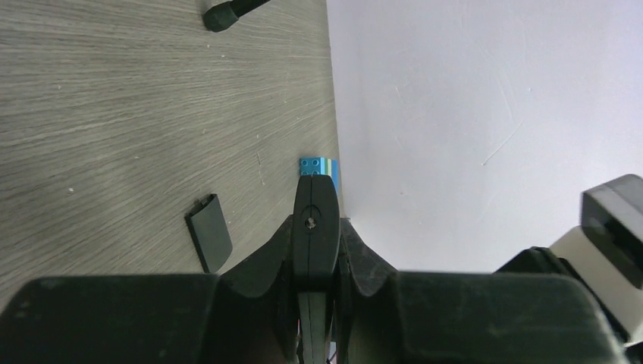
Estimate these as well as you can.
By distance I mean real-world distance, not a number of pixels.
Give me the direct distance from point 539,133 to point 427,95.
around 23.3 cm
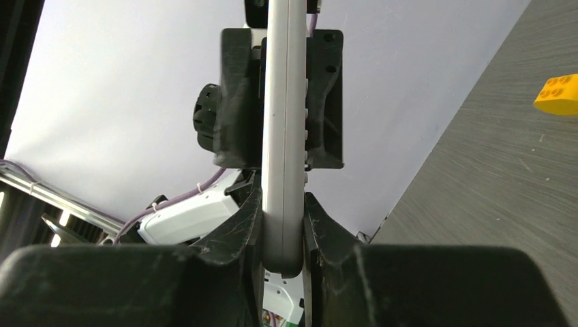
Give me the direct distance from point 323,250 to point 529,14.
around 70.0 cm
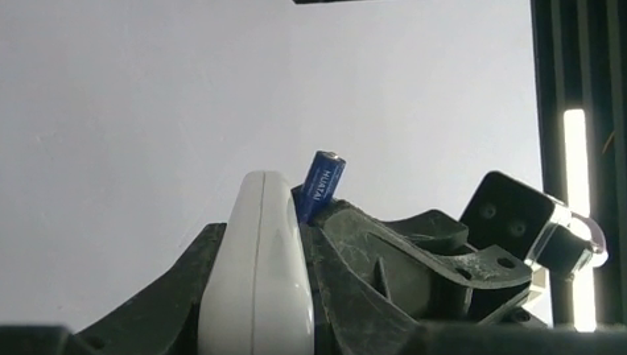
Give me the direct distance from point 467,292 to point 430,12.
around 76.6 cm
